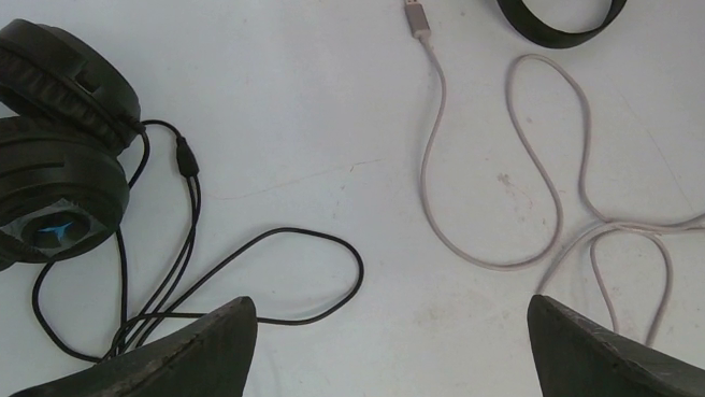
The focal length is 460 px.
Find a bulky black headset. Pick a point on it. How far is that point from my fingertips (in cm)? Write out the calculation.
Where the fingertips would meet: pixel (392, 305), depth ≈ 14.9 cm
Bulky black headset: pixel (33, 182), depth ≈ 26.8 cm
Ahead = object depth - fingertip depth = 26.8 - 14.9 = 11.9 cm
Right of the fingertips ≈ -21.2 cm
Down from the fingertips ≈ -5.8 cm
Distance = √(ahead² + right² + down²) = √(11.9² + (-21.2)² + (-5.8)²) = 25.0 cm
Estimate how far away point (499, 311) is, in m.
0.384
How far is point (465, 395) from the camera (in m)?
0.359
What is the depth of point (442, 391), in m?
0.358
